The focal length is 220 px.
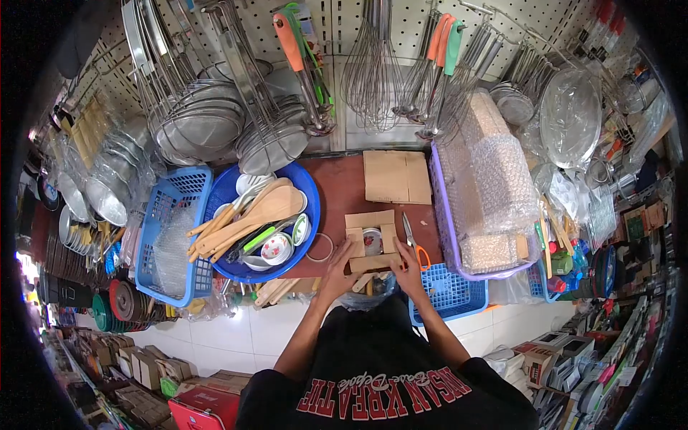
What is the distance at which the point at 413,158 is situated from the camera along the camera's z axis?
0.69 m

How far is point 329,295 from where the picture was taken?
0.49m

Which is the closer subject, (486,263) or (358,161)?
(486,263)

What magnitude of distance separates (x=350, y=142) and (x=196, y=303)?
993 millimetres

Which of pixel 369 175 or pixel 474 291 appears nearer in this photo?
pixel 369 175

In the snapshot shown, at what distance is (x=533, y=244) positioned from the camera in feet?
1.62

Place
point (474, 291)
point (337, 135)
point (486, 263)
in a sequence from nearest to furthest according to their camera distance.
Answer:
point (486, 263)
point (337, 135)
point (474, 291)

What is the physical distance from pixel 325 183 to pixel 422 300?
1.475 feet

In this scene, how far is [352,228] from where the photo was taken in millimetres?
567

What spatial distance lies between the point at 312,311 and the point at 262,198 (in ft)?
1.03

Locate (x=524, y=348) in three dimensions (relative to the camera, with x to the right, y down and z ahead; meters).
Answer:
(1.336, 1.026, 1.076)

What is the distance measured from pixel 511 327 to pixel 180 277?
112.96 inches

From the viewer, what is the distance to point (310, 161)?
2.376 ft

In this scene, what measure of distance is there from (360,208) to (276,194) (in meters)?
0.25

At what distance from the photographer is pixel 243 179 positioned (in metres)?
0.59

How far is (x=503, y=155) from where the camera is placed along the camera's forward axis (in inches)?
13.35

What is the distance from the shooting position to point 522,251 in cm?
48.5

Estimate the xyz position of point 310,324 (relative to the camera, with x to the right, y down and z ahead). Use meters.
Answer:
(-0.095, 0.244, 0.448)

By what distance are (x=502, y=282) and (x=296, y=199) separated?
1042 millimetres

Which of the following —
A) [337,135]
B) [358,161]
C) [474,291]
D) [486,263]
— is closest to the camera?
[486,263]

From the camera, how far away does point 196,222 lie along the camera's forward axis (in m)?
0.49

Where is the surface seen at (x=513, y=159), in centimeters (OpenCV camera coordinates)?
(31.2, -11.2, 33.3)

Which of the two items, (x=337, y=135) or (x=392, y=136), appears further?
(x=392, y=136)
